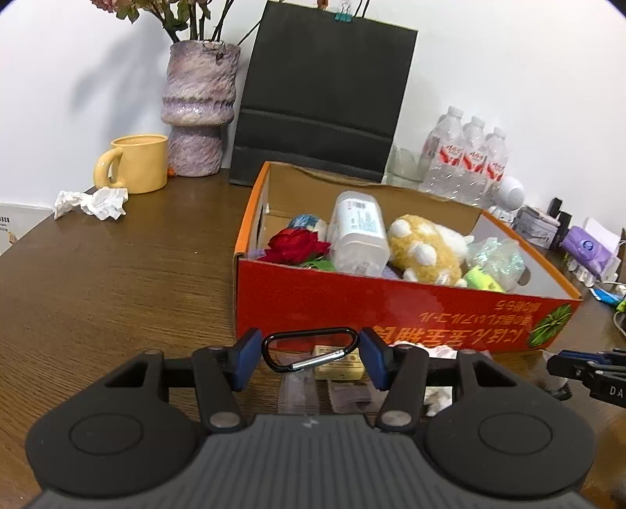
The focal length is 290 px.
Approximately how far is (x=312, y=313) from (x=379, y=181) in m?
0.366

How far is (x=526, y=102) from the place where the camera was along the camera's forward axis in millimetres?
480

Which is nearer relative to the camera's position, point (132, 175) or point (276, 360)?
point (276, 360)

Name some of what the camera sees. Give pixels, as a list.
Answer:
- black carabiner (311,349)

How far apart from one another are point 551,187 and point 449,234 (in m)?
0.606

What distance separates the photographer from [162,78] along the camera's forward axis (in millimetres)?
457

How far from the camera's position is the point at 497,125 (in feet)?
1.705

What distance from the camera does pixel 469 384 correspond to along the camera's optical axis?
0.231 feet

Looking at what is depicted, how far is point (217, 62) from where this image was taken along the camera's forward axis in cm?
36.8

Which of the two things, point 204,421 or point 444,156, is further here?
point 444,156

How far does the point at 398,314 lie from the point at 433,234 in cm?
14.4

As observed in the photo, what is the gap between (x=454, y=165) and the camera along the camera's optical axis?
20.58 inches

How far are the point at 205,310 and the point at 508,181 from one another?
666 mm

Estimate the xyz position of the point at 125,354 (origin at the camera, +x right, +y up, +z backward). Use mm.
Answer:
(-124, -61, -160)

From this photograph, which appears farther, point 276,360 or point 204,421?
point 276,360

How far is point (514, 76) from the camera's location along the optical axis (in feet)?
1.476

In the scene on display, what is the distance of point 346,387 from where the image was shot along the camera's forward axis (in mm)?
168

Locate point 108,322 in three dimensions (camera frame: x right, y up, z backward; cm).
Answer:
(-15.2, -4.4, -17.7)
